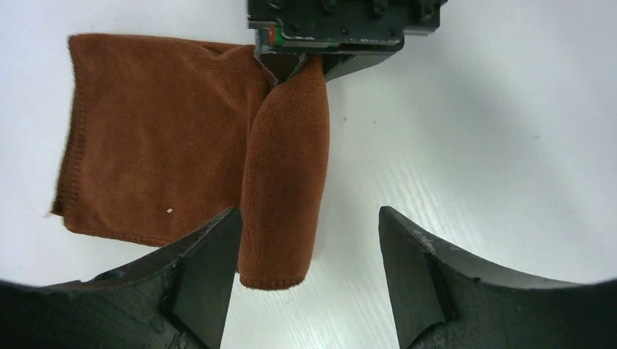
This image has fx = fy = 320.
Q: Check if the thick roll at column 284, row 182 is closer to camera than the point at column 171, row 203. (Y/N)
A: Y
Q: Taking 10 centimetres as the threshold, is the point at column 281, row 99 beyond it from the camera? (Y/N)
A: Y
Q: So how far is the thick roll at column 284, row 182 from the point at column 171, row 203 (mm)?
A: 103 millimetres
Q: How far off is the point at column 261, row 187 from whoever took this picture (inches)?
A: 7.0 inches
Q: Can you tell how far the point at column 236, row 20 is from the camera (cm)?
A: 23.2 centimetres
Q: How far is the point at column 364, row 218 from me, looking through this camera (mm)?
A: 218 millimetres
